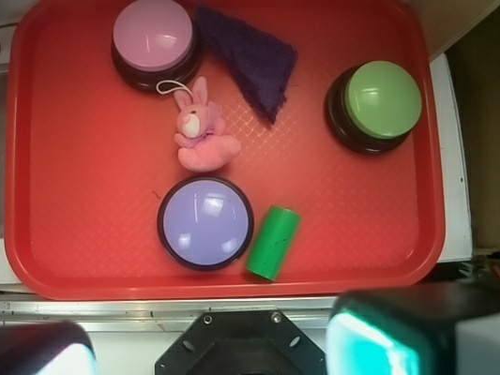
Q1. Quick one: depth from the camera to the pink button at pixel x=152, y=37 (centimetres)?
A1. Its depth is about 25.8 centimetres.

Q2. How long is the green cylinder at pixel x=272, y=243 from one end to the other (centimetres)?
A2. Roughly 6.2 centimetres at its longest.

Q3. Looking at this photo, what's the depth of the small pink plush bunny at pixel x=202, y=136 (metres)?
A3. 0.255 metres, roughly.

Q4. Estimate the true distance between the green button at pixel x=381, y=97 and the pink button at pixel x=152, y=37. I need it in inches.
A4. It's about 8.0 inches.

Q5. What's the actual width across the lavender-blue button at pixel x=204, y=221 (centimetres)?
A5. Close to 8.0 centimetres.

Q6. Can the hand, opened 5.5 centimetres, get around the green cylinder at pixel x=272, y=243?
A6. yes

